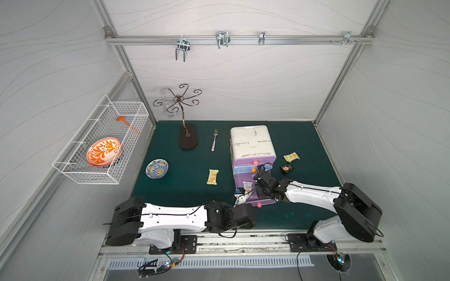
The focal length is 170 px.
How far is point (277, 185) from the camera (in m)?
0.664
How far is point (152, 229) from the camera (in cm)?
42.4
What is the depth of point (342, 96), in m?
1.018
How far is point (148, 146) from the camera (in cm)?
115.2
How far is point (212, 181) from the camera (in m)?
0.927
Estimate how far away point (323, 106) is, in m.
1.154
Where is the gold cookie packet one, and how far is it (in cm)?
(212, 175), 94.8 cm
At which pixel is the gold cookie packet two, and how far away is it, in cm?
(290, 158), 103.1 cm
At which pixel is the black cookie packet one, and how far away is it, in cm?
(284, 170), 98.4 cm
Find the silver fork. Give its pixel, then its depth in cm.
(215, 133), 116.2 cm
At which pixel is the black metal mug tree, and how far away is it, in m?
(187, 135), 1.129 m
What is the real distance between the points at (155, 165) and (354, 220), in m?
0.908
